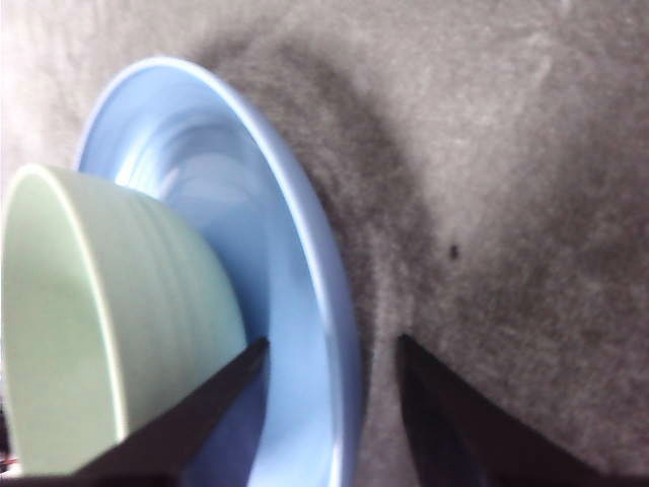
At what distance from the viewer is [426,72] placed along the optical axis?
0.117 meters

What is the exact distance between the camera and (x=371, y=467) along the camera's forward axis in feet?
0.453

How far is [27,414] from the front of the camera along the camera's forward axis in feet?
0.628

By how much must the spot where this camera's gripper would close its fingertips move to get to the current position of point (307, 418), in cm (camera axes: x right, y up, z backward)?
(-0.9, -2.7, -2.4)

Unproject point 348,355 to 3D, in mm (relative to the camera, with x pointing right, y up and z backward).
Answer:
(4, -30, -120)

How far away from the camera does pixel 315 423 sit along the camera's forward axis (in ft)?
0.476

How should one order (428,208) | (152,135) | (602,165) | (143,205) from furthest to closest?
1. (152,135)
2. (143,205)
3. (428,208)
4. (602,165)

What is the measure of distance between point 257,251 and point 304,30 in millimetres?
75

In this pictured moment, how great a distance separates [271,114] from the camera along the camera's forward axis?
0.160 meters

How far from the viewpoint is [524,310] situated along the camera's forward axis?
0.339 feet

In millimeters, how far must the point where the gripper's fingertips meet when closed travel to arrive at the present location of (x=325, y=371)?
21

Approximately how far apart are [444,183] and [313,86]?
0.186 feet

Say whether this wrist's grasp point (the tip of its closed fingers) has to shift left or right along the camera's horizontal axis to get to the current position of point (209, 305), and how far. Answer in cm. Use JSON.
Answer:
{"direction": "left", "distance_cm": 3.9}

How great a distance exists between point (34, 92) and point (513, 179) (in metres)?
0.391

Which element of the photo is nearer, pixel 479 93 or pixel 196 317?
pixel 479 93

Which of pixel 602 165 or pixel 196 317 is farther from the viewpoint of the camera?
pixel 196 317

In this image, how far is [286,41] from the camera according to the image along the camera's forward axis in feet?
0.499

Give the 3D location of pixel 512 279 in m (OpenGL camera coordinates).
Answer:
(0.041, -0.009, -0.105)

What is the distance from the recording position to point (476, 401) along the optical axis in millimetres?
86

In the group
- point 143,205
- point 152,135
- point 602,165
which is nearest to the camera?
point 602,165

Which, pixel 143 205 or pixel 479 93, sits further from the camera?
pixel 143 205

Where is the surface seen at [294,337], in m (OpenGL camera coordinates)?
(-0.012, -0.031, -0.150)

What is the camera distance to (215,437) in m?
0.081

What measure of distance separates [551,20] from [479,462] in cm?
8.7

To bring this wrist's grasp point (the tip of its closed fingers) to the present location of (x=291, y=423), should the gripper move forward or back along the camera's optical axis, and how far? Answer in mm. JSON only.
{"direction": "forward", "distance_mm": 30}

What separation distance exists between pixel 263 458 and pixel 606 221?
135mm

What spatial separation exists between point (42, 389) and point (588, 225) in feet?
0.710
